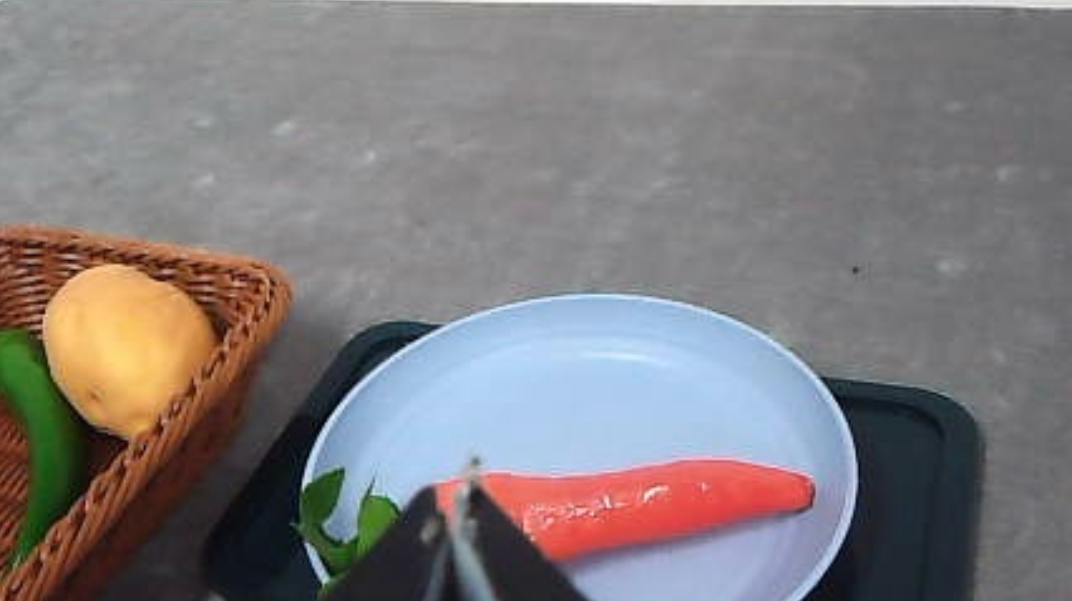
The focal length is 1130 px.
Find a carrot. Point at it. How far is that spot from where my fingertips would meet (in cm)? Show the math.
Where the fingertips would meet: pixel (459, 570), depth: about 12.3 cm
Carrot: pixel (572, 514), depth: about 38.5 cm
Ahead = object depth - fingertip depth = 38.5 - 12.3 = 26.2 cm
Right of the fingertips: about 4.0 cm
Down from the fingertips: about 4.4 cm
Total distance = sqrt(ahead^2 + right^2 + down^2) = sqrt(26.2^2 + 4.0^2 + 4.4^2) = 26.9 cm
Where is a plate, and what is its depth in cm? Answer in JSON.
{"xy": [577, 383], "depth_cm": 47.0}
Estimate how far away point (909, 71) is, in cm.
65.3
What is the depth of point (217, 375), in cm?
43.2
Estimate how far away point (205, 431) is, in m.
0.455
